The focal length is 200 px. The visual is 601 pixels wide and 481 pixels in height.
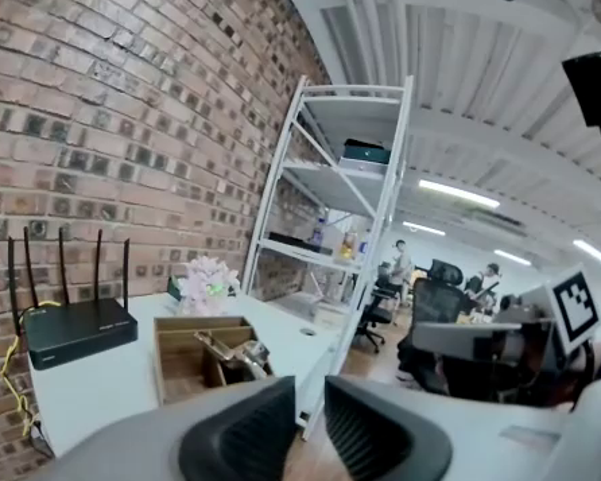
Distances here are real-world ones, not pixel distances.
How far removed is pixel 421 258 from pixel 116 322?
4904 mm

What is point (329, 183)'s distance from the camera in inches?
45.55

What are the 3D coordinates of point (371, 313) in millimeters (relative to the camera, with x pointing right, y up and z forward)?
(848, -844, 2226)

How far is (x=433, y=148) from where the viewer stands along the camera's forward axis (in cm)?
255.2

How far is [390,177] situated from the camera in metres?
0.82

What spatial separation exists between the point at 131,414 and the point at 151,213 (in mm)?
571

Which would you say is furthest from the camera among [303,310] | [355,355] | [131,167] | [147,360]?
[355,355]

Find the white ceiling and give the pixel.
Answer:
(427, 31)

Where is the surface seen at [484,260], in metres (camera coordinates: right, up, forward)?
(4.001, -0.272, 3.553)

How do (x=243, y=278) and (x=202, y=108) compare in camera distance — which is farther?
(x=243, y=278)

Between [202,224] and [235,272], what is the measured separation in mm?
325

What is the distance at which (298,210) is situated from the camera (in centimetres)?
145.7

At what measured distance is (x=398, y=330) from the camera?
2.98 m

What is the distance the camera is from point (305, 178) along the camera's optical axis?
3.874 feet

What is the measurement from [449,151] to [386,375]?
9.697 ft

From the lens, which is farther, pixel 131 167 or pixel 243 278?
pixel 243 278

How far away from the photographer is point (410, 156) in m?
3.02

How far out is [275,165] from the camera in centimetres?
102.2
